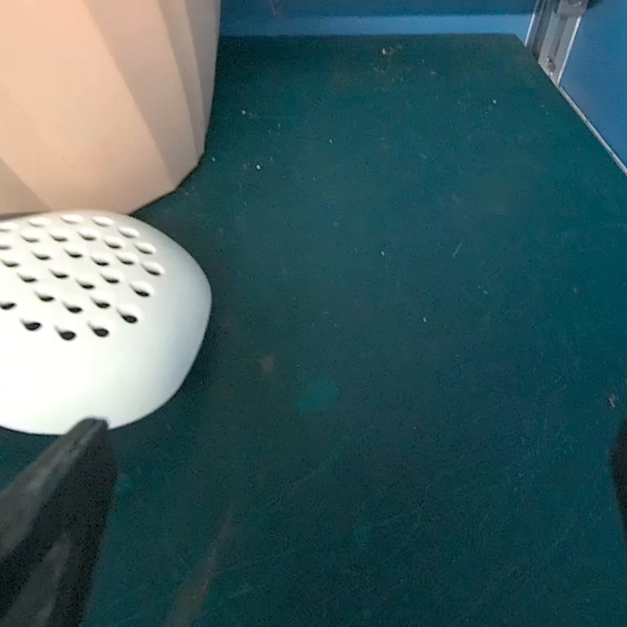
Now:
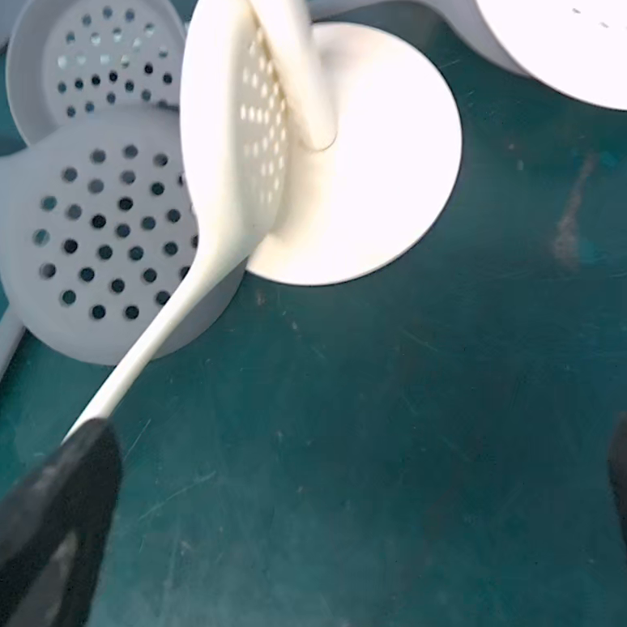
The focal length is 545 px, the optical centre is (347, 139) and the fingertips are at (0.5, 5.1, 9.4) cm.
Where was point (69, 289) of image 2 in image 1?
out of view
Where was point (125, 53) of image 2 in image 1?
out of view
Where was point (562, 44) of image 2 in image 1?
[8, 370]
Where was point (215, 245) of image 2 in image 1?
out of view
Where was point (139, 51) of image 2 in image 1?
out of view
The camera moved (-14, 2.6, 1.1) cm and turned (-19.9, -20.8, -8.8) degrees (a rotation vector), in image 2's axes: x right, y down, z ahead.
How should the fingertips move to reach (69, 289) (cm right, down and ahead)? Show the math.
In image 1: out of view, so can't triangulate
Depth by eye ≈ 22.2 cm
Right of the camera ≈ -11.4 cm
Down from the camera ≈ 5.7 cm
Offset = (right, down, depth) - fingertips = (-11.4, 5.7, 22.2) - (0.5, 5.1, 9.4) = (-11.9, 0.6, 12.8) cm
If I closed now, would that point be between the fingertips? no
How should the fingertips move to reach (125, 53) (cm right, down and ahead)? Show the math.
In image 1: out of view, so can't triangulate
Depth by eye ≈ 27.8 cm
Right of the camera ≈ -11.4 cm
Down from the camera ≈ -4.1 cm
Offset = (right, down, depth) - fingertips = (-11.4, -4.1, 27.8) - (0.5, 5.1, 9.4) = (-11.9, -9.2, 18.4) cm
If I closed now, would that point be between the fingertips? no
